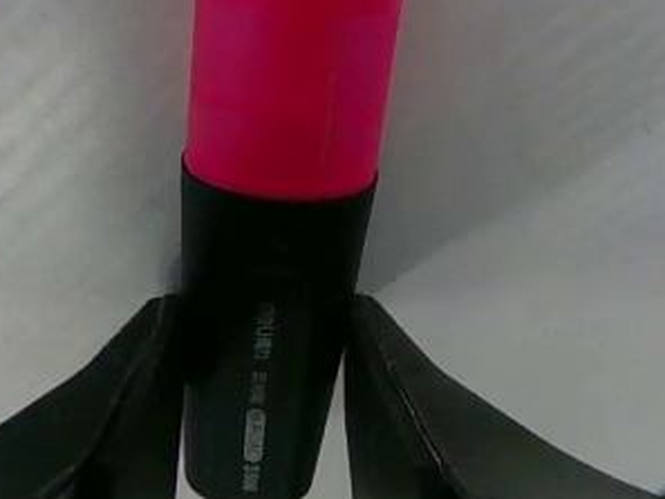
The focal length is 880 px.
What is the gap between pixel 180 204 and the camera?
0.458ft

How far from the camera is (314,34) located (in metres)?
0.104

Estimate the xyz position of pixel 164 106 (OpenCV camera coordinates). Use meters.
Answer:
(-0.025, -0.021, 0.128)

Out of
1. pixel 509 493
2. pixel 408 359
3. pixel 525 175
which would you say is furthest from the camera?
pixel 525 175

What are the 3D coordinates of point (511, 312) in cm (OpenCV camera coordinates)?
(3.2, 1.1, 16.2)

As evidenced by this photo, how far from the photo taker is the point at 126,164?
0.134 meters

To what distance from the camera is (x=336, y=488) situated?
0.190 meters

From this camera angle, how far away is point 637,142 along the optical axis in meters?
0.140

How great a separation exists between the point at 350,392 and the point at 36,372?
0.190ft

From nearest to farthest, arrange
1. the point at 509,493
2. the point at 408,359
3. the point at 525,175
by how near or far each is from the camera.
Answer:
the point at 509,493, the point at 408,359, the point at 525,175

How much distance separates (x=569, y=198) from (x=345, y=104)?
0.167ft

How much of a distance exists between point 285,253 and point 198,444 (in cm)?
4.4

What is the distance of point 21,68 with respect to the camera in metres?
0.121

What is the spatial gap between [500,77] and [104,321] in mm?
79

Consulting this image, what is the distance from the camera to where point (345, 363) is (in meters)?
0.149

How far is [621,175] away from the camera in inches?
5.68

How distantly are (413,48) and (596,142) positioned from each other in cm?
3.5

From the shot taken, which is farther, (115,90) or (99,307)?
(99,307)

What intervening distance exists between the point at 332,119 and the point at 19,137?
1.96 inches

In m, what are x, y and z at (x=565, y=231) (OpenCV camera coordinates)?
(0.039, -0.003, 0.151)

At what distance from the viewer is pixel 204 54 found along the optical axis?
0.111m

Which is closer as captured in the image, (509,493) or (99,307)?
(509,493)

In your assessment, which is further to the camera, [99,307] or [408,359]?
[99,307]
